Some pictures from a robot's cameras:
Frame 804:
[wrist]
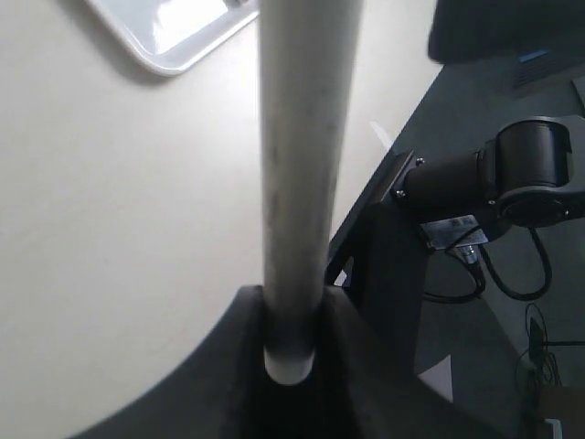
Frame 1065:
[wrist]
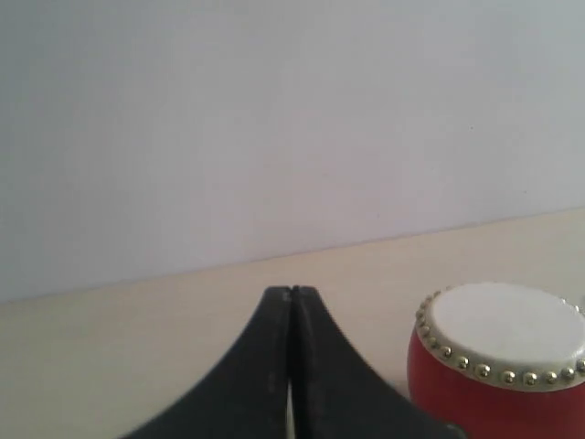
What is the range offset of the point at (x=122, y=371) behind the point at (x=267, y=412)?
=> Close to 42.0 centimetres.
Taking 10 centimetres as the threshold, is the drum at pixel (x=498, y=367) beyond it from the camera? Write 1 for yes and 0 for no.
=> 1
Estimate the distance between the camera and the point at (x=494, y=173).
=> I'd estimate 69.9 centimetres.
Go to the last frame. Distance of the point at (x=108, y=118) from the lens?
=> About 58.5 centimetres from the camera.
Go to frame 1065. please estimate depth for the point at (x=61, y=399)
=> It's roughly 45.5 centimetres from the lens.
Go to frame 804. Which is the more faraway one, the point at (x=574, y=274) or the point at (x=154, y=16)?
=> That would be the point at (x=574, y=274).
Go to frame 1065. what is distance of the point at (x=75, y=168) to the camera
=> I'd say 60.3 centimetres.
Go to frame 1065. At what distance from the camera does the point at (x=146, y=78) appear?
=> 57.3 centimetres, roughly.
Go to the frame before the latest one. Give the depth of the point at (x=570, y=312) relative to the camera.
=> Approximately 302.0 centimetres.
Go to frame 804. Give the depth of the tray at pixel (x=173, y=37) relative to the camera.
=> About 36.9 centimetres.
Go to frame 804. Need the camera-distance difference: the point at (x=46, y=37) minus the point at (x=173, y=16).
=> Approximately -7.6 centimetres.
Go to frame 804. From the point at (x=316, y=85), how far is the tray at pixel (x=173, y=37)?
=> Roughly 34.2 centimetres in a straight line.
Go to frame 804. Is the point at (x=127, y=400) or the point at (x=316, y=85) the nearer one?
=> Going with the point at (x=316, y=85).
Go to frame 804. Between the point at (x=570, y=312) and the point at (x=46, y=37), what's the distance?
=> It comes to 349.6 centimetres.
